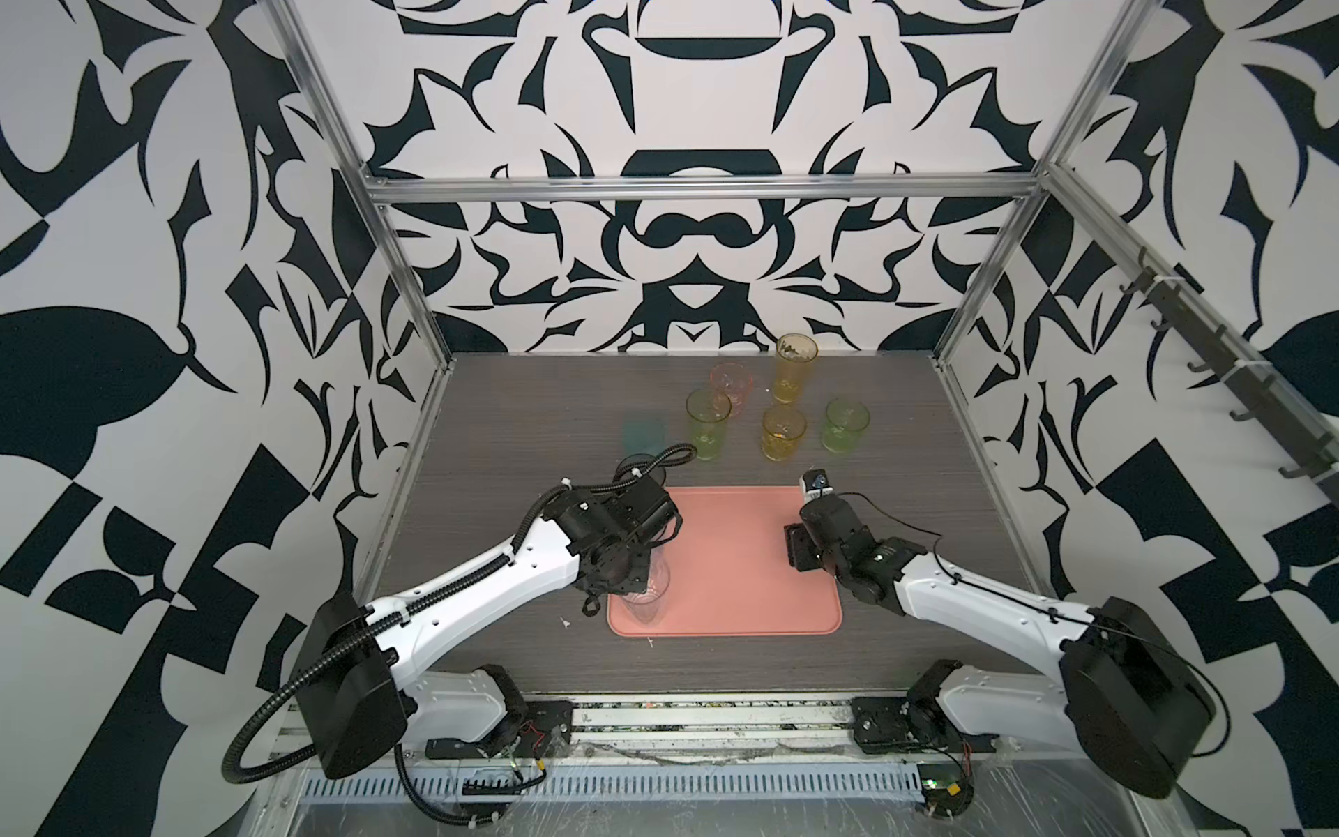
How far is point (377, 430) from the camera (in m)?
1.02
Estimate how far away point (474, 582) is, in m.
0.46
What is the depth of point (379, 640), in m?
0.42
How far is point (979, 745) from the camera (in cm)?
73.6
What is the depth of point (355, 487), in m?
0.95
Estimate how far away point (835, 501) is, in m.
0.68
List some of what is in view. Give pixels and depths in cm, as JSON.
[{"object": "tall amber glass", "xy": [792, 376], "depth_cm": 116.6}, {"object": "small circuit board", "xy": [947, 793], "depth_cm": 71.4}, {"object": "short amber glass", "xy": [779, 441], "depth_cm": 108.3}, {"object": "white cable duct", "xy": [717, 786], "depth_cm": 71.6}]
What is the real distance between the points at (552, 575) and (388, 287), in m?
0.83
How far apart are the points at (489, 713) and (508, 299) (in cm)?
82.7
